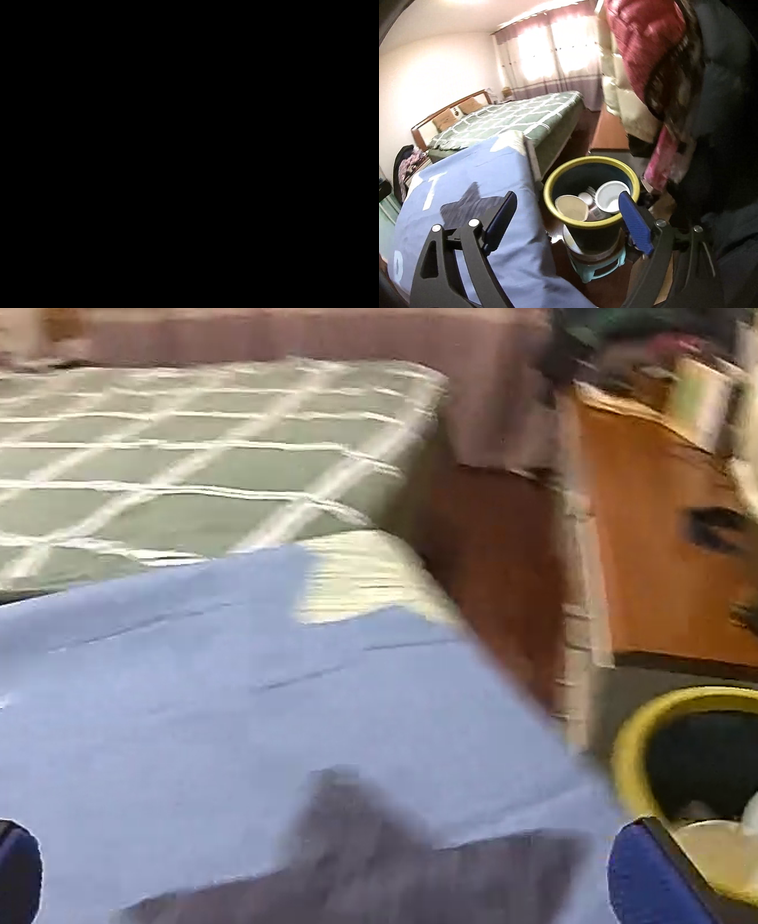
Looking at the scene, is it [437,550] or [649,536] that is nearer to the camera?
[649,536]

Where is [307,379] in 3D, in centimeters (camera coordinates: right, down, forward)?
(-22.2, -77.7, 221.1)

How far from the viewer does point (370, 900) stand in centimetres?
31.4

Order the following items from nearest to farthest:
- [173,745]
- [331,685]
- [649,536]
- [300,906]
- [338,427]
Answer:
[300,906], [173,745], [331,685], [649,536], [338,427]

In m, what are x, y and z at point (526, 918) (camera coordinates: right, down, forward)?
(0.072, 0.141, 0.307)

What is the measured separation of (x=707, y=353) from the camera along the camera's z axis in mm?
1969

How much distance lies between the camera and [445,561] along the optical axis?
8.132 ft

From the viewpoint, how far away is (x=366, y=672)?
474 millimetres

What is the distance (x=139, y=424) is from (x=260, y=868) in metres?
1.73

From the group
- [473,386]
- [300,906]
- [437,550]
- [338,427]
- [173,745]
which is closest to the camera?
[300,906]

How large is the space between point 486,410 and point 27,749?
2.94 meters

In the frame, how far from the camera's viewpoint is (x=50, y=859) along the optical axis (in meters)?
0.32

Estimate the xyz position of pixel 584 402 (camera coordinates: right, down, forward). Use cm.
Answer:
(62.5, -64.0, 200.1)

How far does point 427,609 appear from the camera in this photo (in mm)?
541

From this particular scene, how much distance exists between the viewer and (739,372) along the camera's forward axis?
178.4 centimetres

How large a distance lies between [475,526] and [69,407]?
62.15 inches

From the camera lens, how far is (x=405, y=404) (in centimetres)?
190.5

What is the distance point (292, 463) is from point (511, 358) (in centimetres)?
189.9

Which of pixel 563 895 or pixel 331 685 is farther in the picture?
pixel 331 685

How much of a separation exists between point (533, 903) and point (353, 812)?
0.352 feet

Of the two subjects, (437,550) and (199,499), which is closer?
(199,499)

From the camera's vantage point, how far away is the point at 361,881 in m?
0.33

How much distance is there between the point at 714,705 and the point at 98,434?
1681 millimetres
